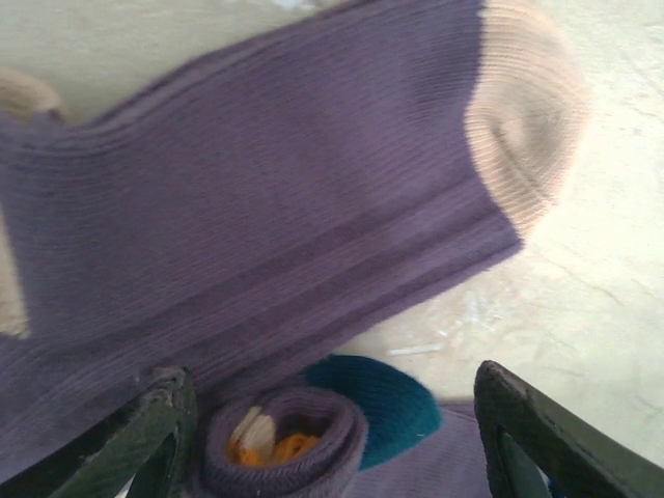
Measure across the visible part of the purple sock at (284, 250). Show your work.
Real size ~ 8.6 cm
Opposite edges: (244, 43), (307, 364)
Apparent size = sqrt((307 - 244)**2 + (364 - 43)**2) = 327 px
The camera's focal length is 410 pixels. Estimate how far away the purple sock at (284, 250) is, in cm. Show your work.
Depth = focal length * real size / apparent size = 410 * 8.6 / 327 = 10.8 cm
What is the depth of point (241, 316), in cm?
10.4
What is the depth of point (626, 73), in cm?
15.6
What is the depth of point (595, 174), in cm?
16.6
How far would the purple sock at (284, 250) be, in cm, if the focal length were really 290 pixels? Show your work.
Depth = focal length * real size / apparent size = 290 * 8.6 / 327 = 7.6 cm
